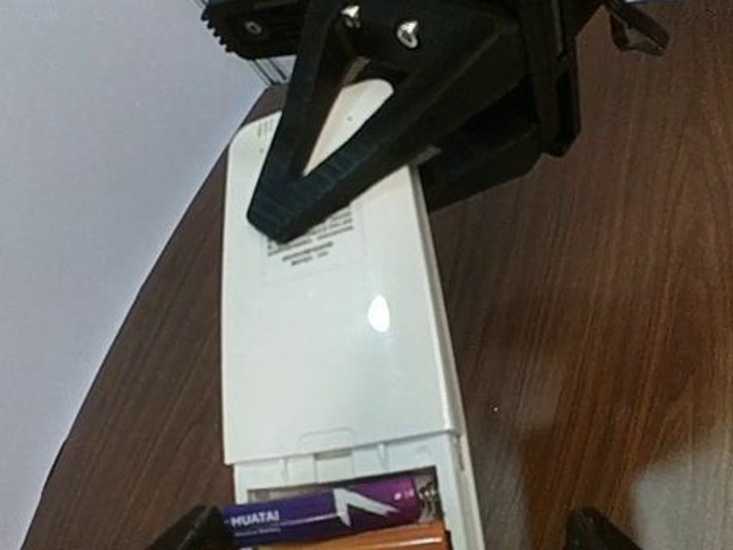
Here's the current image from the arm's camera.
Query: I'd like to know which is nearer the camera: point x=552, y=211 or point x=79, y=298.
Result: point x=552, y=211
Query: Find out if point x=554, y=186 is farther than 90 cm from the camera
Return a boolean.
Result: False
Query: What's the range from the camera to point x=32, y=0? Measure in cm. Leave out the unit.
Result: 53.3
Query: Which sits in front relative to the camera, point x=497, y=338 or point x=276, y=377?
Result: point x=276, y=377
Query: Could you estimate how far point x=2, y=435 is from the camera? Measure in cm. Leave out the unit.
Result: 52.5
